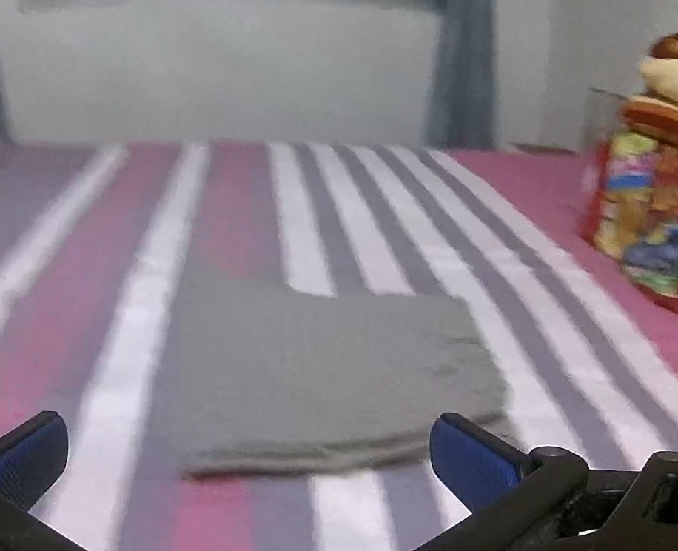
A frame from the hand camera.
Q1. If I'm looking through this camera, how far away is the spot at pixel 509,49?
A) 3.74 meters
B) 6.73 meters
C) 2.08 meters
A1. C

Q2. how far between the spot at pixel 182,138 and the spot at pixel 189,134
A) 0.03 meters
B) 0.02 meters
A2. A

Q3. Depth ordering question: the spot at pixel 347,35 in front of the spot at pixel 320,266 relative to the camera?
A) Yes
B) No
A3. B

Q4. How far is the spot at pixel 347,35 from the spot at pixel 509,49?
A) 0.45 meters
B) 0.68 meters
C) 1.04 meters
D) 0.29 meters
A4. B

